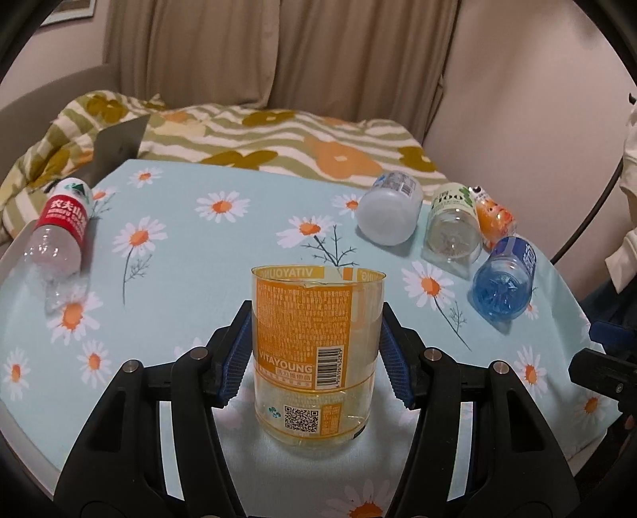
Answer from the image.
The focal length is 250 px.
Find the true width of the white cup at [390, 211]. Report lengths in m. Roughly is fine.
0.06m
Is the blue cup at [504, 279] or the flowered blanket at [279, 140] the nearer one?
The blue cup
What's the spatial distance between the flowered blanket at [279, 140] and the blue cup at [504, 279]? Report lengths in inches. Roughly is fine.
31in
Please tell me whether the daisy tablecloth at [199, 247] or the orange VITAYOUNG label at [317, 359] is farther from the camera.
The daisy tablecloth
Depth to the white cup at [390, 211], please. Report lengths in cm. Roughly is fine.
22cm
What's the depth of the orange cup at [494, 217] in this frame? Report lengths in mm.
262mm
